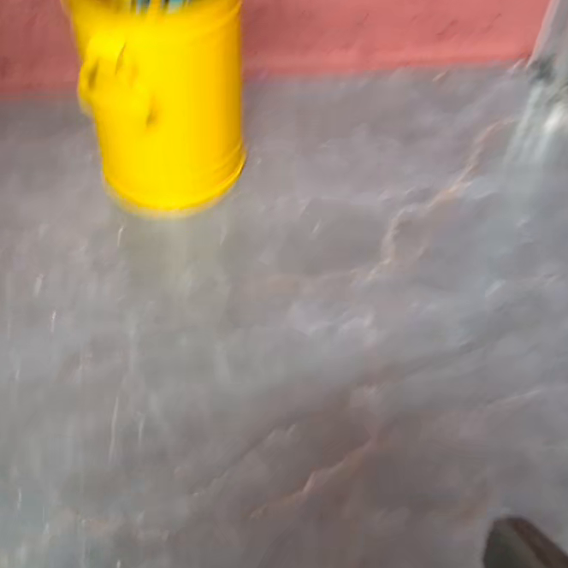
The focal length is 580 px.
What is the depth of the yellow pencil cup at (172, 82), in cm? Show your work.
Physical span ≈ 8.6 cm
Opposite edges: (78, 93), (240, 75)
Span in pixels = √((240 − 78)² + (93 − 75)²) = 163 px
Depth = focal length × physical span / span in pixels = 580 × 8.6 / 163 = 30.6 cm
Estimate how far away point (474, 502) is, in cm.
21.6
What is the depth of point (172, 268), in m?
0.311
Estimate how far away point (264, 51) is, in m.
0.460
